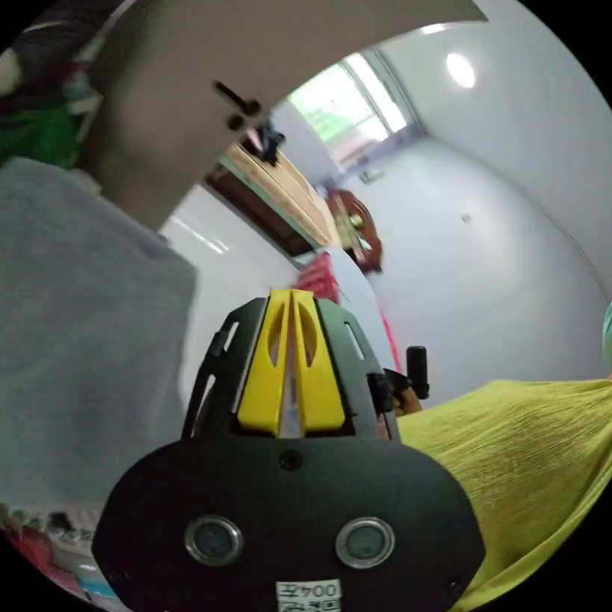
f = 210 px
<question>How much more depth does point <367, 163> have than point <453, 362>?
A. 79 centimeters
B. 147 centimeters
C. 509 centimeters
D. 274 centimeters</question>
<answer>B</answer>
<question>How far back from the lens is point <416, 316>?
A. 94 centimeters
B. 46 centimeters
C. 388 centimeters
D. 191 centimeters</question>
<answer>D</answer>
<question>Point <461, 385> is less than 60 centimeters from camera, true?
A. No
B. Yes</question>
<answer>A</answer>
